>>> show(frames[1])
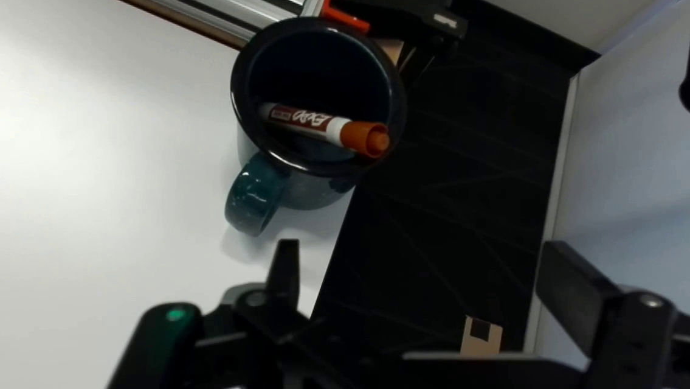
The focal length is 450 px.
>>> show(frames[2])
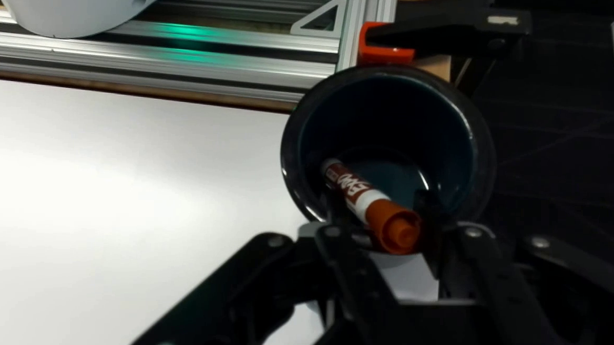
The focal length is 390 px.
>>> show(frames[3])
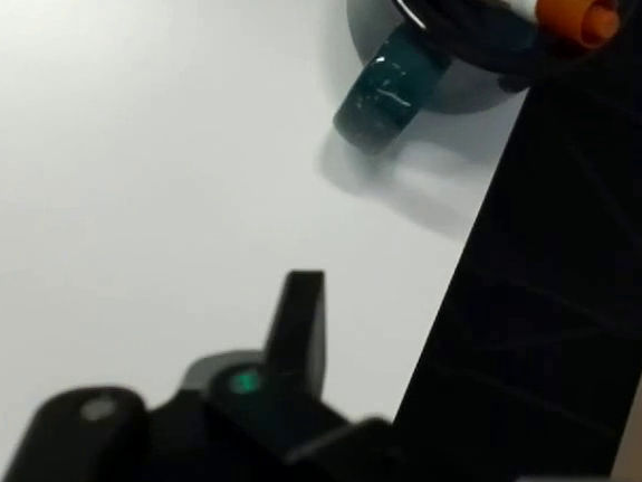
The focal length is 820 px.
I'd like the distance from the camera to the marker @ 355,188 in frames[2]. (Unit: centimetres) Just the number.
19.1
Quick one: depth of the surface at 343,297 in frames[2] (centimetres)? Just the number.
9.0
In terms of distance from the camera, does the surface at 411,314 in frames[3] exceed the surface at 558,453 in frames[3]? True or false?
false
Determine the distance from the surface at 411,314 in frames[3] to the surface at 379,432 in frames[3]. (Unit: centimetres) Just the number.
26.7
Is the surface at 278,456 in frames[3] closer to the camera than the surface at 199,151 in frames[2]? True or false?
true
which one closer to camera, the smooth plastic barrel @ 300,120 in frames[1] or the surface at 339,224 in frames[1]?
smooth plastic barrel @ 300,120 in frames[1]
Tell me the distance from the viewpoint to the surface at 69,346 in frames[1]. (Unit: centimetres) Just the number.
27.2
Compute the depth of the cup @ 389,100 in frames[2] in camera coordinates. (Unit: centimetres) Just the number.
22.3
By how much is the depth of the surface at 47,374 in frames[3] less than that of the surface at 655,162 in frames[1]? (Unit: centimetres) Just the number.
64.0
